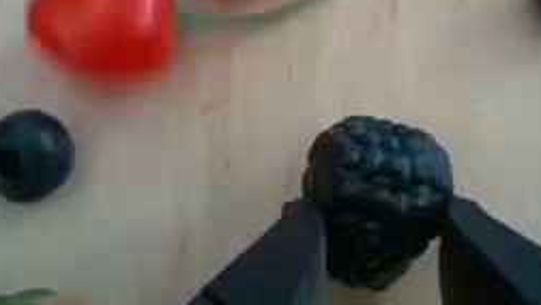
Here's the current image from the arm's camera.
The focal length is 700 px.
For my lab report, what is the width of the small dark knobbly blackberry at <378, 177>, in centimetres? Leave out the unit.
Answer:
2.2
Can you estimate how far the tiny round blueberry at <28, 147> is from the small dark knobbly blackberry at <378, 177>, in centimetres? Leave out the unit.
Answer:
5.8
